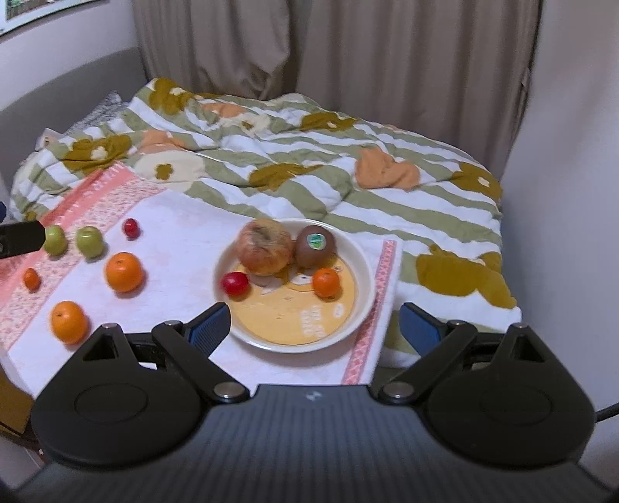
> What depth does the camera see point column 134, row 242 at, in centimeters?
About 40.8 centimeters
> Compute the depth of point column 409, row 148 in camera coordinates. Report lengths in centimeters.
About 105.4 centimeters
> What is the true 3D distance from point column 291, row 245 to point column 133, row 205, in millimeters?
About 346 millimeters
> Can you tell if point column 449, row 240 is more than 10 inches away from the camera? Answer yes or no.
Yes
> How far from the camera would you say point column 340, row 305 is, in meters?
About 0.344 meters
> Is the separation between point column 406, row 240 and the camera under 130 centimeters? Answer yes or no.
Yes
